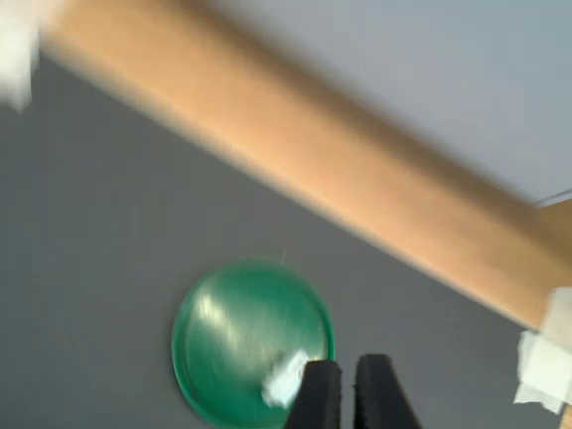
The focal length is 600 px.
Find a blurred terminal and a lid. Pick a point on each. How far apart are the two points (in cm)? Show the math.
Blurred terminal: pixel (285, 378), depth ≈ 32.5 cm
Lid: pixel (232, 332), depth ≈ 32.6 cm
Gap across the image ≈ 3.8 cm
Depth gap = 32.6 − 32.5 = 0.1 cm
Total distance = √(gap across the image² + depth gap²) = √(3.8² + 0.1²) = 3.8 cm
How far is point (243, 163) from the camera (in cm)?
34.5
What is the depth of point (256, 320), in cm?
33.0
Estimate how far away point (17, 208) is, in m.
0.31
